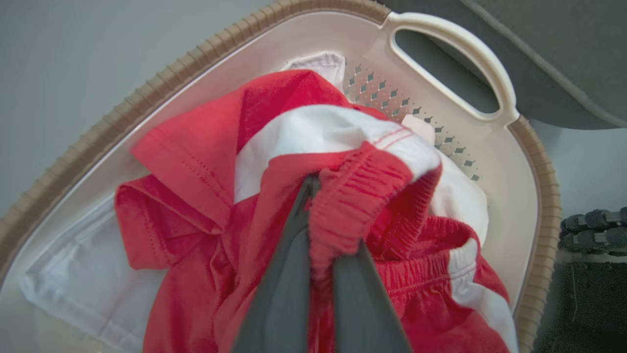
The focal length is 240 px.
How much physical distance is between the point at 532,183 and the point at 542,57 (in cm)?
15.7

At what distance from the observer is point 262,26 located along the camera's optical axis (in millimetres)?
135

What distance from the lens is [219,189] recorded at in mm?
129

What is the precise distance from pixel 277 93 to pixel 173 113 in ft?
0.193

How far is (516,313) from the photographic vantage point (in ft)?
0.388

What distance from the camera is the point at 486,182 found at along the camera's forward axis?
0.559 ft

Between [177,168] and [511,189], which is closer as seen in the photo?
[177,168]

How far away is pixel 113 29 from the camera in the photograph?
25.3 centimetres

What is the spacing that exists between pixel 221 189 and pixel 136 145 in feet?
0.151

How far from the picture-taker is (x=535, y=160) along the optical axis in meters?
0.144

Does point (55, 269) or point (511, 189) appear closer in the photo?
point (55, 269)

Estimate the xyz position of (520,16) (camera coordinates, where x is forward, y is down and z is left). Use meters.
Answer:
(0.206, -0.138, -0.190)

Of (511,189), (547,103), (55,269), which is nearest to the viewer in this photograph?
(55,269)

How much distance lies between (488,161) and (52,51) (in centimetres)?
42.2

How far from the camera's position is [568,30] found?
0.625 feet

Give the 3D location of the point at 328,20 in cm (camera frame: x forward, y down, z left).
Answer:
(16.0, -10.0, -1.1)

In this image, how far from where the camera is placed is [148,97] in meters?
0.112

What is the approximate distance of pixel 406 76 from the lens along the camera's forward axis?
17.8 centimetres

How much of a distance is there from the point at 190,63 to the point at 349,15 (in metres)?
0.106

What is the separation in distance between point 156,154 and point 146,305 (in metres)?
0.105

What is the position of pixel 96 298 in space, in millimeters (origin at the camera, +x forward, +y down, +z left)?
(125, 72, 119)

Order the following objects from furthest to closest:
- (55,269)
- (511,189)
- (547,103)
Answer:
(547,103) > (511,189) > (55,269)

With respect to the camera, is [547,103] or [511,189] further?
[547,103]
